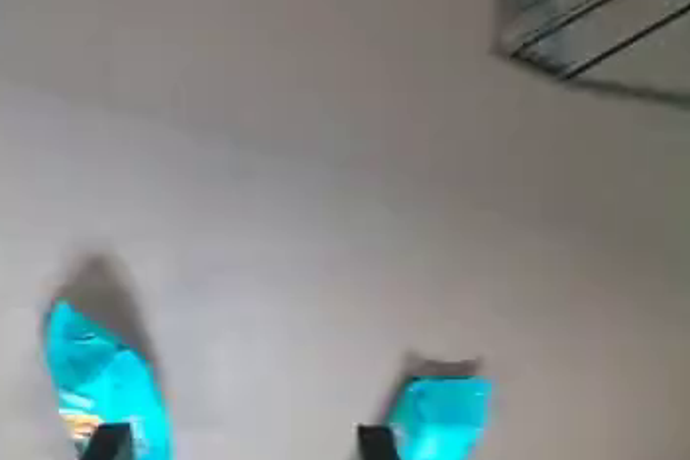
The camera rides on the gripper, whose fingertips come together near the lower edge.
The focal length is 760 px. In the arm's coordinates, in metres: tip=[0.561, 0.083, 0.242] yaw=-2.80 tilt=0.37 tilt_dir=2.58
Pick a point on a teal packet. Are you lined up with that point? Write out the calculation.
Teal packet: at (105, 384)
Where the gripper would land: (156, 114)
Error right in the picture ≈ -0.037 m
Error up in the picture ≈ -0.119 m
Picture right, in the arm's axes = (cos(yaw), sin(yaw)) = (cos(-2.80), sin(-2.80)) = (-0.942, -0.335)
Picture up, in the arm's axes = (-sin(yaw), cos(yaw)) = (0.335, -0.942)
Move = error right × picture right + error up × picture up = -0.037 × (-0.942, -0.335) + (-0.119) × (0.335, -0.942) = (-0.005, 0.124) m
Target = tip + move = (0.561, 0.083) + (-0.005, 0.124) = (0.556, 0.207) m
Distance to move = √((-0.005)² + 0.124²) = 0.124 m
Lined up (within 0.02 m)? 0.124 ≥ 0.02, so no
